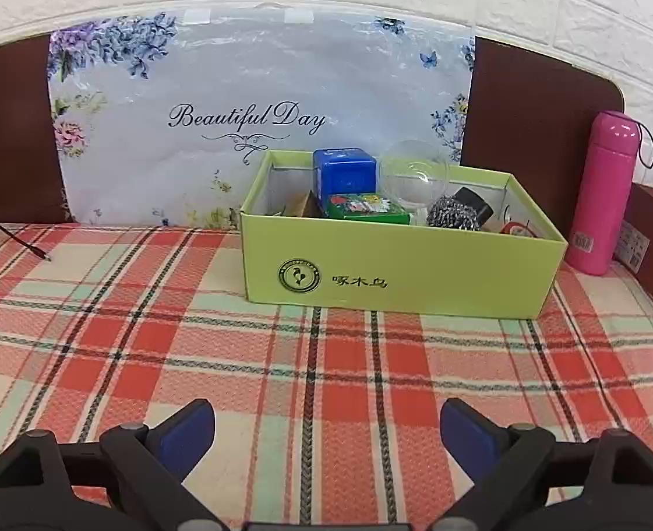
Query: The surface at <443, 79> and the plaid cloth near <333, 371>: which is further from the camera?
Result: the surface at <443, 79>
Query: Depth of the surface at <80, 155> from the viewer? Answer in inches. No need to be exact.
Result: 18 in from the camera.
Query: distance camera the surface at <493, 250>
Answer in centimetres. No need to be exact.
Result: 34 cm.
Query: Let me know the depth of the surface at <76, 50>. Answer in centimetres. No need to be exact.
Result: Roughly 39 cm from the viewpoint.
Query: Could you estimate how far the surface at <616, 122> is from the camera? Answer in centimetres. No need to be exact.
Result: Its depth is about 39 cm.
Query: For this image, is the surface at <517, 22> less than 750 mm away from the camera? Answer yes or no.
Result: Yes.
